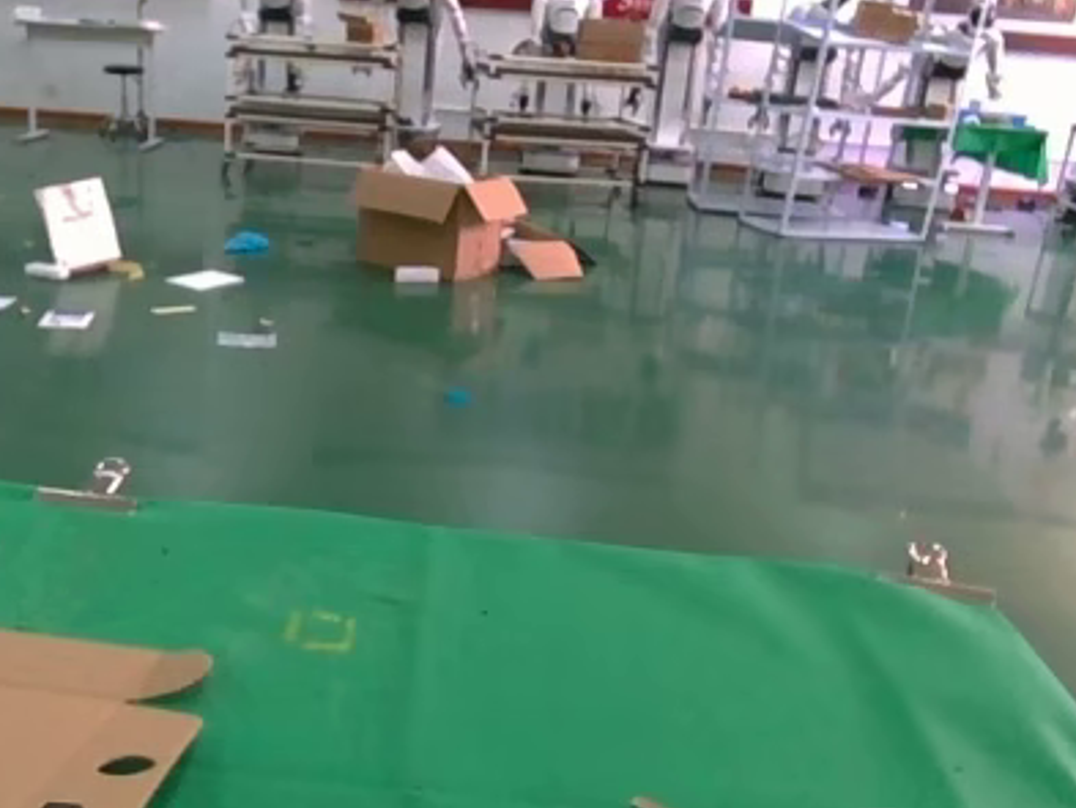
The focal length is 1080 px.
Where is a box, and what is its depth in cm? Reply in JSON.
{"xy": [414, 220], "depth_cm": 435.3}
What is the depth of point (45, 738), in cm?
50.1
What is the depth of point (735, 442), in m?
3.051
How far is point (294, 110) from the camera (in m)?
5.882
